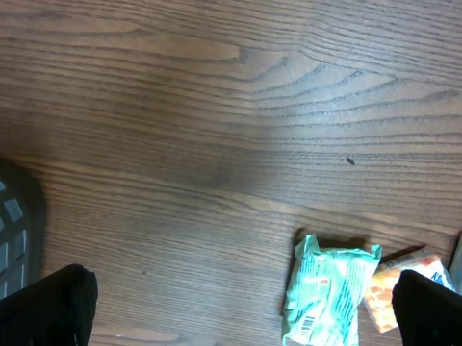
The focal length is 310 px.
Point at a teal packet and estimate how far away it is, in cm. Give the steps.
Location: (333, 272)
Endpoints: (289, 287), (360, 301)
Size in the image = sqrt((360 - 289)^2 + (301 - 287)^2) = 72 px
True size: about 6.4 cm
Distance from the camera = focal length * true size / size in the image = 310 * 6.4 / 72 = 27.6 cm
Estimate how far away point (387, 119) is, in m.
0.265
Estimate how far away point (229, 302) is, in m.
0.309
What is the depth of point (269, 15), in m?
0.247
